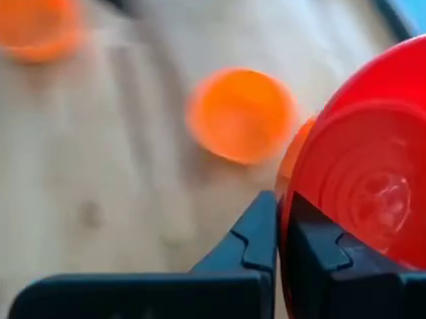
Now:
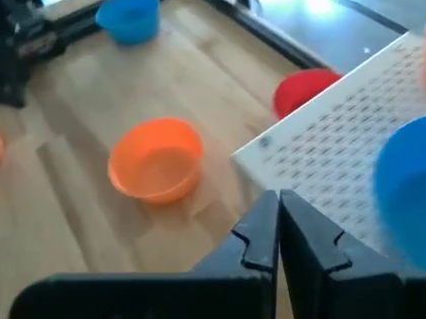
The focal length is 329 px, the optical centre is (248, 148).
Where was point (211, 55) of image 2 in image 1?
[316, 2]
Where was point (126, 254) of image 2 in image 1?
[181, 199]
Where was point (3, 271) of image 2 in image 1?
[60, 172]
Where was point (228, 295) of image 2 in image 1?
on the gripper
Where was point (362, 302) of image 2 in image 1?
on the gripper
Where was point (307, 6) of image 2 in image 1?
out of view
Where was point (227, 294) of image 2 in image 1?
on the gripper
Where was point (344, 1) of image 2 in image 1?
out of view
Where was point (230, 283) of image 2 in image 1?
on the gripper
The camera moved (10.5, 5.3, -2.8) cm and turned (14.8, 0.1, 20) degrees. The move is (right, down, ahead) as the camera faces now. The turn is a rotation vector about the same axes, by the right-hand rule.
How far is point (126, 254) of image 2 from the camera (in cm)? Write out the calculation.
In image 1: (181, 199)
Lens distortion: small
Without the rotation = (181, 199) rotated by (-14.8, -0.1, -20) degrees = (214, 313)
Shift in x = 214 - 126 = 88 px
Pixels from centre = 214 - 248 = -34 px
Depth = (focal length * move right - pixels from centre * move ahead) / shift = (329 * 10.5 - (-34) * (-2.8)) / 88 = (3454.5 - 95.2) / 88 = 3359.3 / 88 = 38.2 cm
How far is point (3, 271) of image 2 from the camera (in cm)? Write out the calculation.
In image 1: (60, 172)
Lens distortion: small
Without the rotation = (60, 172) rotated by (-14.8, -0.1, -20) degrees = (80, 330)
Shift in x = 80 - 3 = 77 px
Pixels from centre = 80 - 248 = -168 px
Depth = (focal length * move right - pixels from centre * move ahead) / shift = (329 * 10.5 - (-168) * (-2.8)) / 77 = (3454.5 - 470.4) / 77 = 2984.1 / 77 = 38.8 cm
